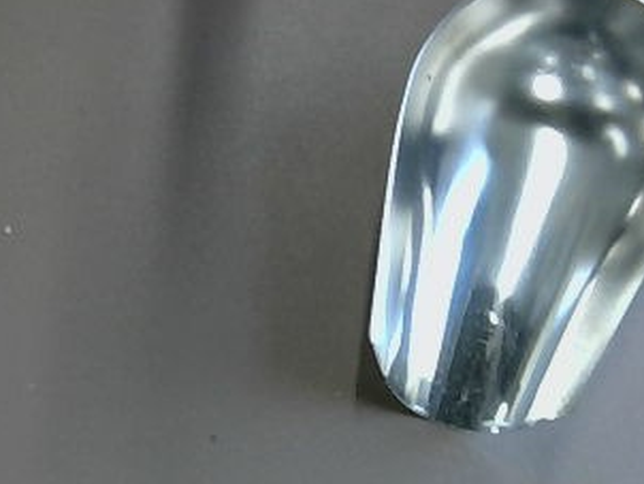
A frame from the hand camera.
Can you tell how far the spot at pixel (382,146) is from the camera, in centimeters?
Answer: Approx. 35.1 cm.
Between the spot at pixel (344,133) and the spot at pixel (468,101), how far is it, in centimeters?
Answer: Approx. 4.7 cm.
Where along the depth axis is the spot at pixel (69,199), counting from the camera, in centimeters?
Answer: Approx. 33.2 cm.
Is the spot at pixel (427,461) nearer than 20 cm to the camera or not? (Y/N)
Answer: N.
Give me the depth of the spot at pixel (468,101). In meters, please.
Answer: Approx. 0.327 m.
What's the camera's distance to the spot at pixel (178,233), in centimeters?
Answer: Approx. 33.3 cm.
